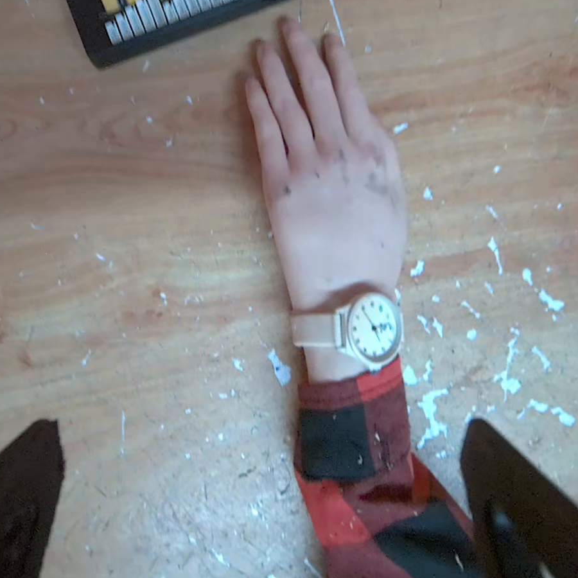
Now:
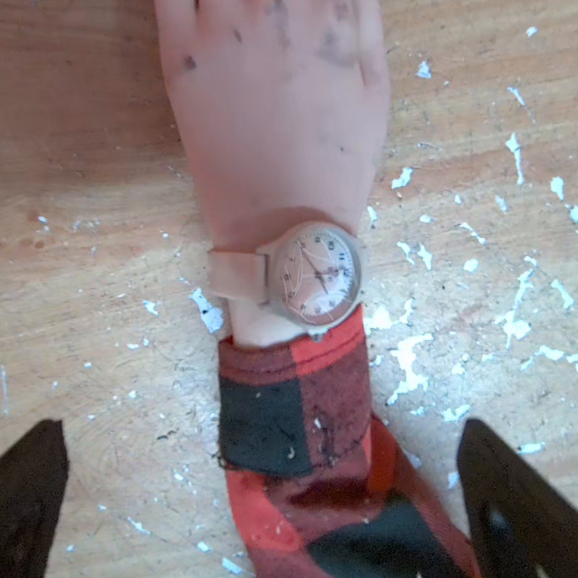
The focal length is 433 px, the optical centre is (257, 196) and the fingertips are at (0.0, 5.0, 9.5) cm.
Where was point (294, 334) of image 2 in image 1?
[359, 371]
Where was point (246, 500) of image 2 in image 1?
[325, 504]
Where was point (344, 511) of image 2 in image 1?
[400, 504]
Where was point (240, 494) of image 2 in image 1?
[319, 501]
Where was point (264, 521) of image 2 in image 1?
[340, 518]
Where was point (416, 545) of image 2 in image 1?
[452, 536]
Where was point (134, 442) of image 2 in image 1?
[220, 479]
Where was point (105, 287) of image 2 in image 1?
[204, 348]
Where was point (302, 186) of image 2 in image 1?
[359, 270]
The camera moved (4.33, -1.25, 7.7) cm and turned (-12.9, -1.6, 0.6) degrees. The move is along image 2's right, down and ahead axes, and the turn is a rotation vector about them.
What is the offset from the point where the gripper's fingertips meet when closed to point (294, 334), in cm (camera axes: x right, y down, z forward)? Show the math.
Same point in image 1: (359, 371)
Lens distortion: small
Without the rotation = (359, 371) rotated by (12.9, 1.6, -0.6) degrees = (366, 265)
Disparity in x = 366 - 294 = 72 px
Pixels from centre = 366 - 257 = 109 px
Depth = (focal length * move right - pixels from centre * move ahead) / disparity = (433 * 4.33 - 109 * 7.7) / 72 = (1874.89 - 839.3) / 72 = 1035.59 / 72 = 14.4 cm
Right of the camera ~ 1.2 cm
Down from the camera ~ 4.3 cm
Offset = (right, down, depth) - fingertips = (1.2, 4.3, 14.4) - (0.0, 5.0, 9.5) = (1.2, -0.7, 4.9) cm
Between the fingers? no
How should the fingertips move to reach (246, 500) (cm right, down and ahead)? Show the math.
Same point in image 1: (325, 504)
Lens distortion: small
Without the rotation = (325, 504) rotated by (12.9, 1.6, -0.6) degrees = (331, 376)
Disparity in y = 376 - 500 = -124 px
Pixels from centre = 376 - 196 = 180 px
Depth = (focal length * move down - pixels from centre * move ahead) / disparity = (433 * (-1.25) - 180 * 7.7) / (-124) = (-541.25 - 1386) / (-124) = -1927.25 / (-124) = 15.5 cm
Right of the camera ~ -0.4 cm
Down from the camera ~ 10.2 cm
Offset = (right, down, depth) - fingertips = (-0.4, 10.2, 15.5) - (0.0, 5.0, 9.5) = (-0.4, 5.2, 6.0) cm
Between the fingers? no
